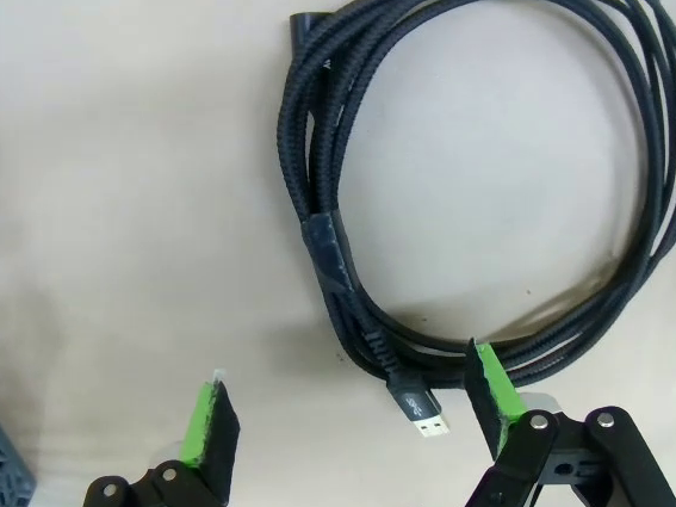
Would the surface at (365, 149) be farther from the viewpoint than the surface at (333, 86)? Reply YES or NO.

YES

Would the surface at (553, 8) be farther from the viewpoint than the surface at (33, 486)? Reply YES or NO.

NO

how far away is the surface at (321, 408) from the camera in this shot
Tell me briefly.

About 18.1 centimetres.

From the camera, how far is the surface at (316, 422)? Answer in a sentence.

It's 18.4 centimetres away.

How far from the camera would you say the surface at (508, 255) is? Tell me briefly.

16.2 centimetres or so.

